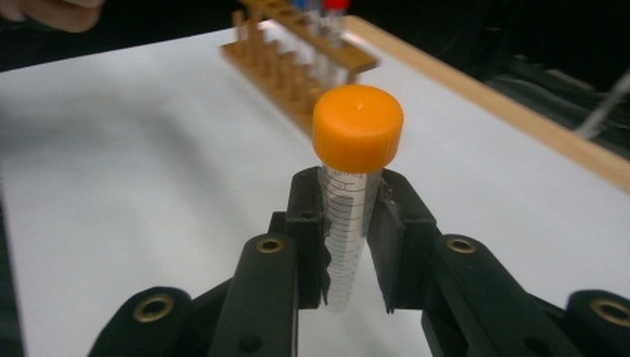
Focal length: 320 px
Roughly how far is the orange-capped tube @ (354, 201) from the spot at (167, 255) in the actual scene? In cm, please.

I'd say 21.7 centimeters.

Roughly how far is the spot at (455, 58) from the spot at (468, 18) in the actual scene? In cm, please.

I'd say 18.1 centimeters.

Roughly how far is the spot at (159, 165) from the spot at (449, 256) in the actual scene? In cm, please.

I'd say 30.4 centimeters.

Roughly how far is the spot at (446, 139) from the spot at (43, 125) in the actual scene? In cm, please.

I'd say 44.2 centimeters.

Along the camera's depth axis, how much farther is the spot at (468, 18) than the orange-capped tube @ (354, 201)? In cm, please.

Roughly 127.9 centimeters farther from the camera.

